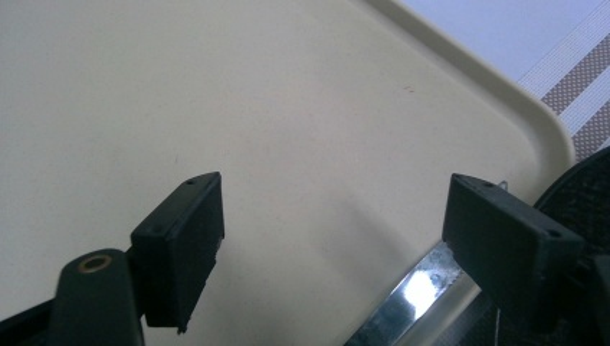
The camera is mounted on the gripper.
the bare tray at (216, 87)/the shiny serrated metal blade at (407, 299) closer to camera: the shiny serrated metal blade
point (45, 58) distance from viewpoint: 7.6 inches
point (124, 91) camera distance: 7.1 inches
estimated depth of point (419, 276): 5.3 inches
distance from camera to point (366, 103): 6.5 inches
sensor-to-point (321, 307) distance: 5.4 inches
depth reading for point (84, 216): 6.3 inches
